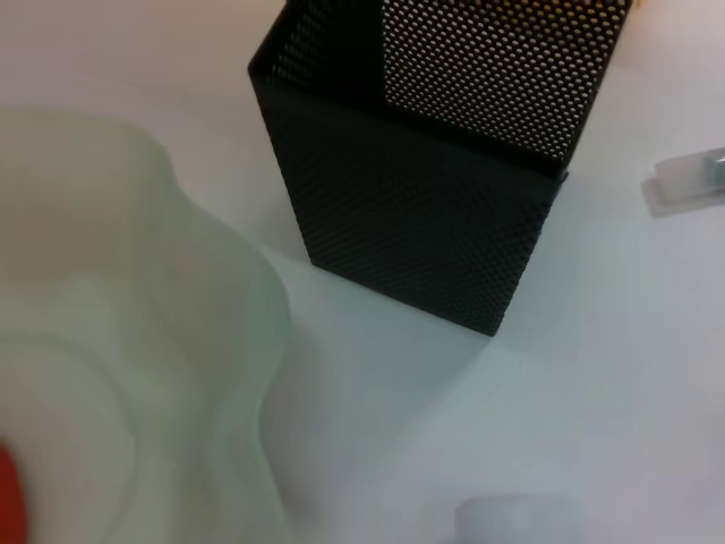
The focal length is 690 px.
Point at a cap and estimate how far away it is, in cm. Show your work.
Location: (515, 523)
Opposite edges: (455, 519), (581, 519)
Apparent size = 581 - 455 = 126 px
Real size ~ 3.9 cm
Distance from the camera = focal length * real size / apparent size = 690 * 3.9 / 126 = 21.4 cm
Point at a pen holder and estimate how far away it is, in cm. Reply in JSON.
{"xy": [431, 170], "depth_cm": 15.8}
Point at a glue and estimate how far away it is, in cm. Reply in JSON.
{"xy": [691, 183], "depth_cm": 25.6}
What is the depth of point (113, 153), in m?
0.23
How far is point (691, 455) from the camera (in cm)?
22.1
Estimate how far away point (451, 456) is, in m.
0.23
